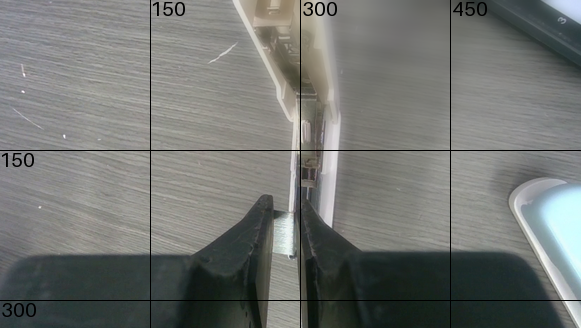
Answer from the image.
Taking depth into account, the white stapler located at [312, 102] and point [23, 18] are 26.6 centimetres apart.
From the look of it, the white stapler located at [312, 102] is 15.5 centimetres from the camera.
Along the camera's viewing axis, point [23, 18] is 25.2 centimetres out.
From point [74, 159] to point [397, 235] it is 26.2 centimetres.
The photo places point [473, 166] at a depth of 18.1 centimetres.
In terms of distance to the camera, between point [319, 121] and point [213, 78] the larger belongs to point [213, 78].
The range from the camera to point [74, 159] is 25.5 centimetres.
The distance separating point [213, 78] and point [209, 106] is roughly 1.9 centimetres.
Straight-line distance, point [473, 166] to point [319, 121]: 9.8 centimetres.
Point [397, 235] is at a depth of 19.6 centimetres.
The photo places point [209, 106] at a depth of 21.9 centimetres.
